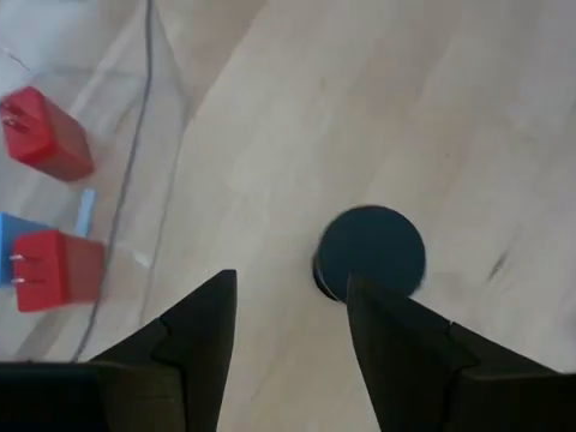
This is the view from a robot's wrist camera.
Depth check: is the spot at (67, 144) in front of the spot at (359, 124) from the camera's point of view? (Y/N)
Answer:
Y
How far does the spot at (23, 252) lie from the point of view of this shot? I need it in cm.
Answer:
21
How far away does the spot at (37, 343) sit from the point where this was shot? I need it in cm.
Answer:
26
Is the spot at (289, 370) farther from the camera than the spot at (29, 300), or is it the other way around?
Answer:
spot at (289, 370)
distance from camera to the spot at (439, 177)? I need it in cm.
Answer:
28
